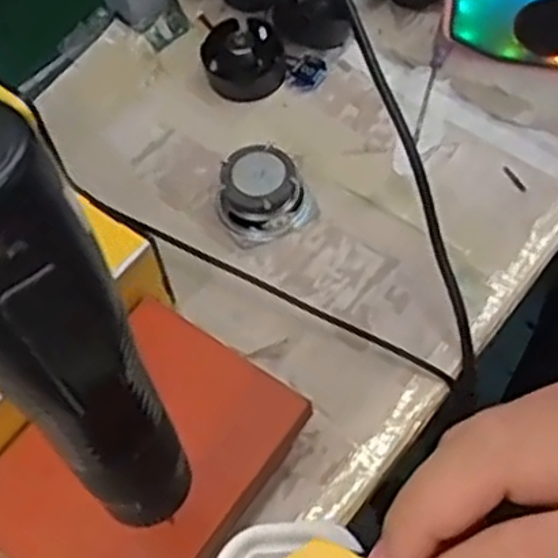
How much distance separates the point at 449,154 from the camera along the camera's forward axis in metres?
0.527

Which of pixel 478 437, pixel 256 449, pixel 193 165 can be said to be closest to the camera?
pixel 478 437

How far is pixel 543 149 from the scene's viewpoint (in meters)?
0.527

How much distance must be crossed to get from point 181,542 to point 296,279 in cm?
15.7

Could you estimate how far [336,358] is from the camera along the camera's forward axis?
1.555 feet

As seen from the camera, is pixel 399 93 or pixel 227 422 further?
pixel 399 93

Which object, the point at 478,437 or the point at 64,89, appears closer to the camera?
the point at 478,437

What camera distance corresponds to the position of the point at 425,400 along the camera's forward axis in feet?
1.493

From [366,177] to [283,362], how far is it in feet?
0.424

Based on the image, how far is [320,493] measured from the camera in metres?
0.435

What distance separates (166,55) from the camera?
584mm

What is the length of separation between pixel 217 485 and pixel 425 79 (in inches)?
11.62

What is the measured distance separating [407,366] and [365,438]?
0.144ft

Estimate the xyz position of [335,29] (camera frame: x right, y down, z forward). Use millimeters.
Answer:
(37, -167, 563)

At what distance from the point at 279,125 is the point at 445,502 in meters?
0.363

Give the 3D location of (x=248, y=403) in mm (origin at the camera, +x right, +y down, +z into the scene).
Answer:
(-14, 60, 426)

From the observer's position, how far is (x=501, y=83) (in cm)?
55.2

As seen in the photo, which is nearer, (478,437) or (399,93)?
(478,437)

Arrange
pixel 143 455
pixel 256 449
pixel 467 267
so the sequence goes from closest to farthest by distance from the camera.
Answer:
pixel 143 455 < pixel 256 449 < pixel 467 267

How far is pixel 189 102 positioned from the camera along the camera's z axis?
56.8cm

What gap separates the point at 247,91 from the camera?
0.560m

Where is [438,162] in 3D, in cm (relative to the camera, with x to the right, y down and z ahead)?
(10.0, -7.3, 52.6)

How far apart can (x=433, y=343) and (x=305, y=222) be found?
11.1cm
